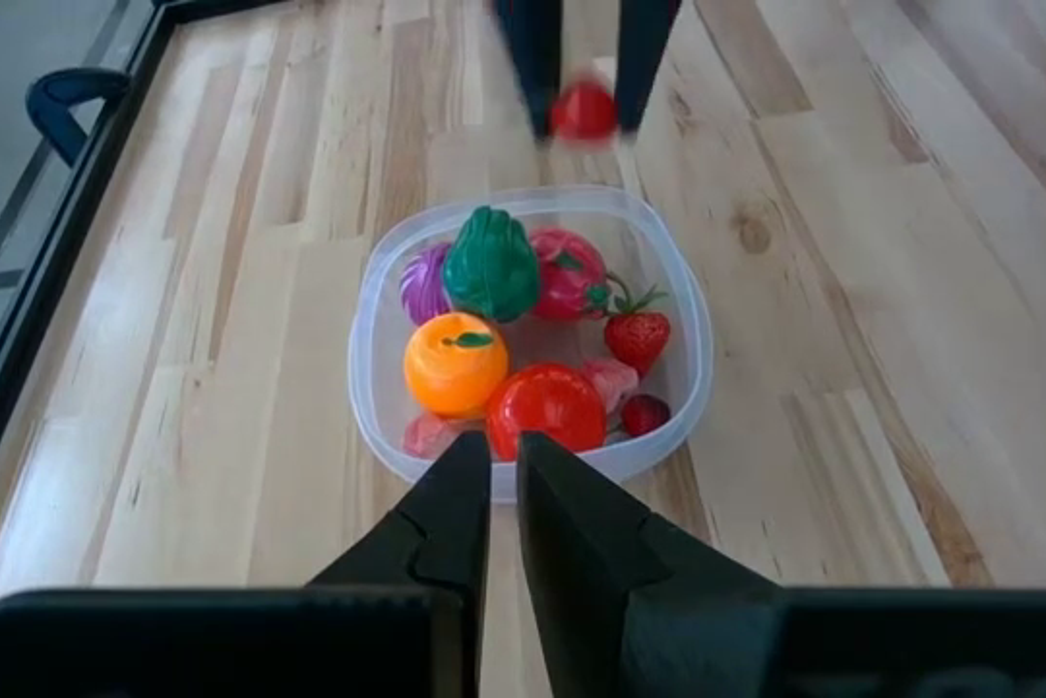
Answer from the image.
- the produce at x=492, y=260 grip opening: 44 millimeters
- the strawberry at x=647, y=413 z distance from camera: 292 millimeters
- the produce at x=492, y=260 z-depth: 291 millimeters
